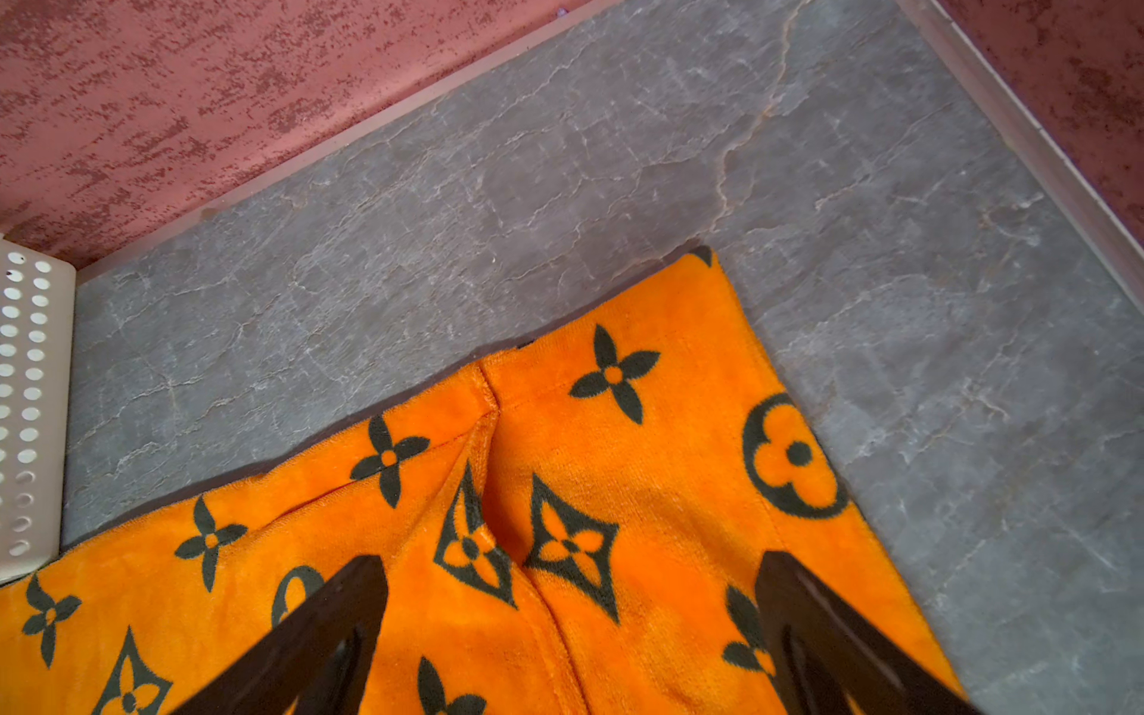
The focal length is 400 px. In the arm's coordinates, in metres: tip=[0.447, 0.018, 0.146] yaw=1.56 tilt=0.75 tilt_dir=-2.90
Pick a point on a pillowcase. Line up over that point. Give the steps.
Pillowcase: at (618, 471)
Going straight down, the gripper lands at: (622, 518)
Offset right in the image ≈ -0.001 m
Offset up in the image ≈ 0.023 m
Image right, in the arm's axes = (cos(yaw), sin(yaw)) = (cos(1.56), sin(1.56)) = (0.011, 1.000)
Image up, in the arm's axes = (-sin(yaw), cos(yaw)) = (-1.000, 0.011)
Move = offset right × image right + offset up × image up = -0.001 × (0.011, 1.000) + 0.023 × (-1.000, 0.011) = (-0.023, -0.001) m
Target = tip + move = (0.447, 0.018) + (-0.023, -0.001) = (0.424, 0.017) m
Distance to move = √((-0.023)² + (-0.001)²) = 0.023 m
Lined up before the move (within 0.02 m)? 0.023 ≥ 0.02, so no
